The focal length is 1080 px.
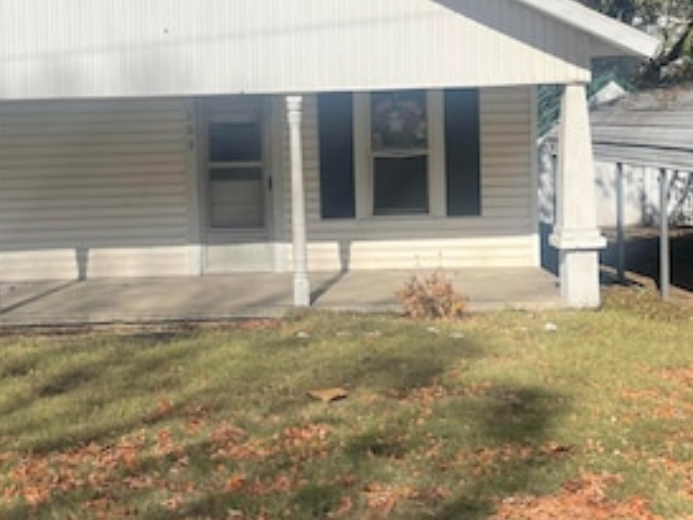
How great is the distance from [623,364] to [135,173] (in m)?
6.26

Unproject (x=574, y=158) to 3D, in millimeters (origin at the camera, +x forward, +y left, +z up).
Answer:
(11140, -2308, 1044)

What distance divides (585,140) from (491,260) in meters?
2.41

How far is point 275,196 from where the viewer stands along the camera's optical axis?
1284 centimetres

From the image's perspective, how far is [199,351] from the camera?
30.8 ft

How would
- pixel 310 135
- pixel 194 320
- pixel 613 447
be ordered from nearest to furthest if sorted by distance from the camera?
1. pixel 613 447
2. pixel 194 320
3. pixel 310 135

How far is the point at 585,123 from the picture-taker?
36.3ft

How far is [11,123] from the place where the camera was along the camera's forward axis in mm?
12395

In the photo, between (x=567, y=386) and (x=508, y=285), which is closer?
(x=567, y=386)

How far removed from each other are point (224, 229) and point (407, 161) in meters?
2.33

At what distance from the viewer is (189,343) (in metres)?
9.68

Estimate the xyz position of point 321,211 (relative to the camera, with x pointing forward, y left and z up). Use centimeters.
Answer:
(1293, 31, 58)

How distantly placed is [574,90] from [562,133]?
1.50 feet

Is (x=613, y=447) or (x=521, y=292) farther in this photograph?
(x=521, y=292)

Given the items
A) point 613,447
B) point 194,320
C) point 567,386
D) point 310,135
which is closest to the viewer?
point 613,447

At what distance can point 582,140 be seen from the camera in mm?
11171

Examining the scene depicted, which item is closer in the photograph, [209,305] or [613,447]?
[613,447]

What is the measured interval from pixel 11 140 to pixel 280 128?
317cm

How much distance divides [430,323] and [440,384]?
2230 mm

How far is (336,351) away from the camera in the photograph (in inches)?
365

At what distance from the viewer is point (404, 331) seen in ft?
33.0

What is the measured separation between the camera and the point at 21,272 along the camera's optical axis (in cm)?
1268

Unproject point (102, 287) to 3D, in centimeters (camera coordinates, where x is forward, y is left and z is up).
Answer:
(1218, 277, -31)
